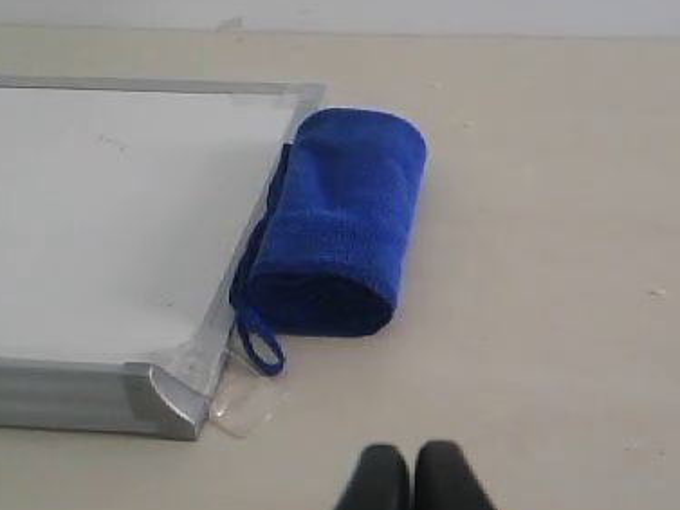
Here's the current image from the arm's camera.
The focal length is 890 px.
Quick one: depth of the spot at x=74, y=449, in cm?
35.8
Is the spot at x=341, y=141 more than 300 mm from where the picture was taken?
Yes.
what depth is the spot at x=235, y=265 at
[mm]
430
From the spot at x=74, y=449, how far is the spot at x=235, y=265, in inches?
4.5
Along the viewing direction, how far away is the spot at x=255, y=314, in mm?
396
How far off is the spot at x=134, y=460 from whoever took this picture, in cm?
35.0
